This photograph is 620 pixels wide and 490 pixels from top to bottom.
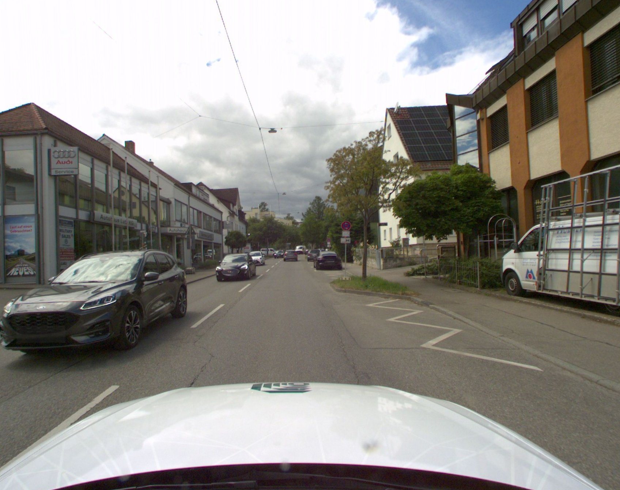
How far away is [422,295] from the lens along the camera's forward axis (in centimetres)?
1059

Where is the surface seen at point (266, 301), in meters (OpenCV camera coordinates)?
(-1.30, 1.60, 10.00)

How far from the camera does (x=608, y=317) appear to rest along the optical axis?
21.9ft

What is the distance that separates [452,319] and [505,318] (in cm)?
91

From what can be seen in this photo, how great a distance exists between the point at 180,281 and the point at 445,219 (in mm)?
9528

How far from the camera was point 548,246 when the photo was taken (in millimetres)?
8625

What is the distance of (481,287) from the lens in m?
11.2

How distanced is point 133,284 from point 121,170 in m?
18.2

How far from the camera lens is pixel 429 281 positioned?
13882 millimetres

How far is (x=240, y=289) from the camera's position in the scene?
522 inches

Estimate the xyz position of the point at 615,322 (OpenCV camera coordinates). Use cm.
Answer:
(508, 129, 651)

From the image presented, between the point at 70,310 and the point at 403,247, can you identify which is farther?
the point at 403,247

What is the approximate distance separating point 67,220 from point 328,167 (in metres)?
12.1

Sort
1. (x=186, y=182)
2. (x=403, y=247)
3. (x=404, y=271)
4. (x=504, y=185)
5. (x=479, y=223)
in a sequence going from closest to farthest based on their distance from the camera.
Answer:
(x=479, y=223), (x=504, y=185), (x=404, y=271), (x=403, y=247), (x=186, y=182)

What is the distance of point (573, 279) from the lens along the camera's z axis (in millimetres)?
7776

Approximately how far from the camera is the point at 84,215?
54.8ft

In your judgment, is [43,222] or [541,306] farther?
[43,222]

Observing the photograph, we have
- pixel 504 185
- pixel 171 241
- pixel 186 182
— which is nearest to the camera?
pixel 504 185

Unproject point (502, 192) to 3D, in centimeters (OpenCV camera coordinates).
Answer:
(790, -214, 1569)

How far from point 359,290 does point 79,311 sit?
29.3 ft

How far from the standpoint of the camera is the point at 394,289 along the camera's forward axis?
1160 cm

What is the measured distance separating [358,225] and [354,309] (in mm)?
28820

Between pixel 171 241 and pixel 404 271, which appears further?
pixel 171 241
